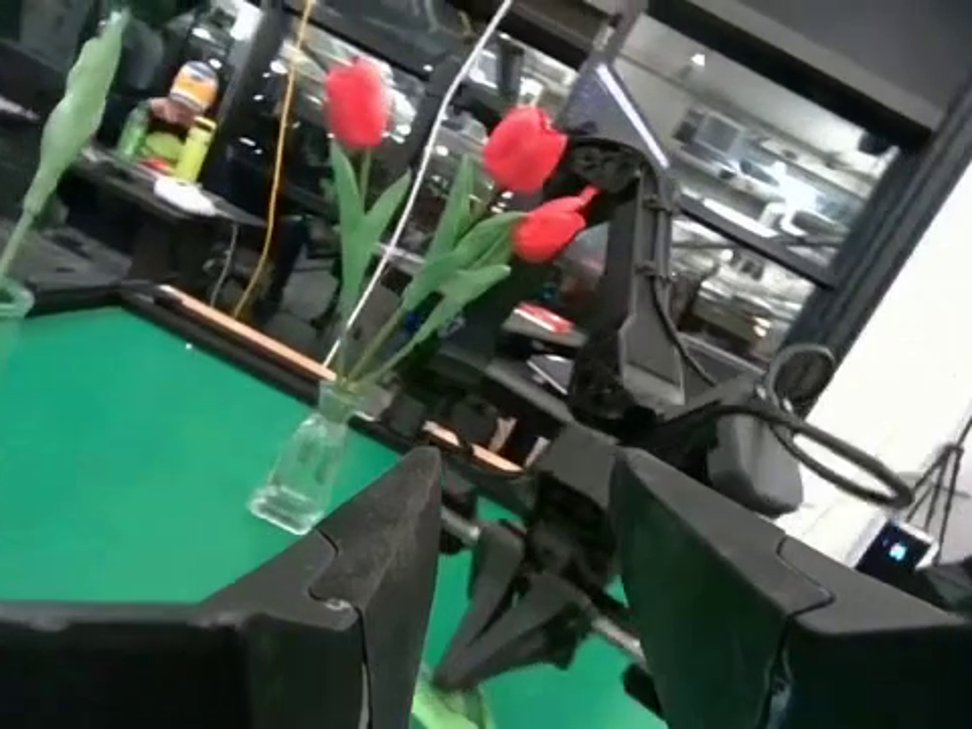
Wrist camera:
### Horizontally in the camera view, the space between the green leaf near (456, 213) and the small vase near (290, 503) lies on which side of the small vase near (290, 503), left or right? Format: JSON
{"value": "right"}

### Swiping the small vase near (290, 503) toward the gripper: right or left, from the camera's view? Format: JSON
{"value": "right"}

